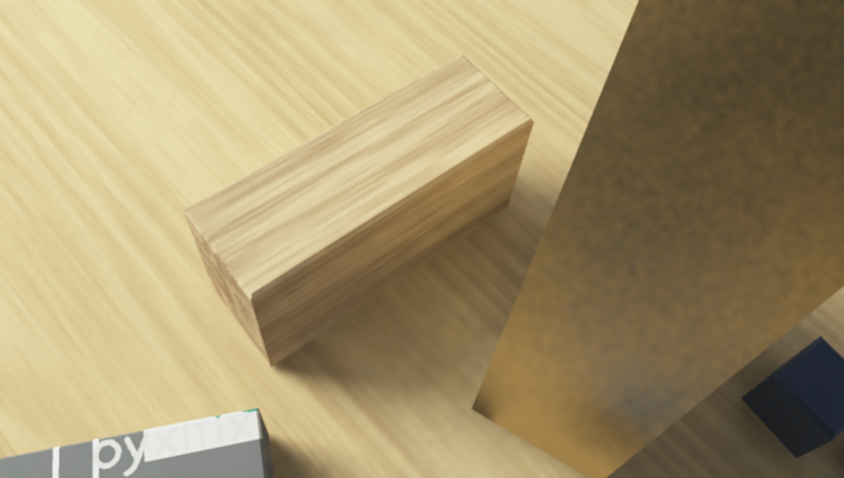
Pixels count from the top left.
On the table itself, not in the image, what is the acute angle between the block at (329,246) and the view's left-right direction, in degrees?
39
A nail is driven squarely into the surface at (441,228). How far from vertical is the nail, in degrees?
90
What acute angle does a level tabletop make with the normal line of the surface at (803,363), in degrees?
89
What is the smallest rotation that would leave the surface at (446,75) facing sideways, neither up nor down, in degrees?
90
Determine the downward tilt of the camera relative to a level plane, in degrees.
59
